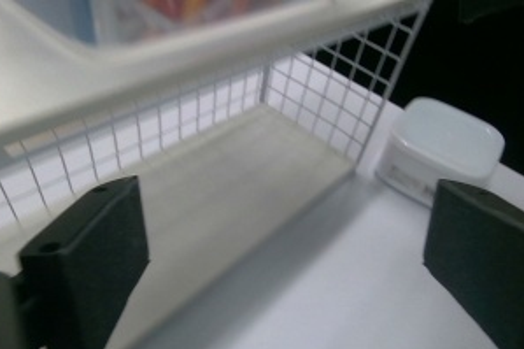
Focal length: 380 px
Operator: How wide should I open the fingers to get around the small white rounded box, in cm? A rough figure will do.
Robot: Maybe 11 cm.
Operator: In this picture, how far from the camera is the small white rounded box, in cm? A rough figure will do.
Robot: The camera is 41 cm from the small white rounded box.
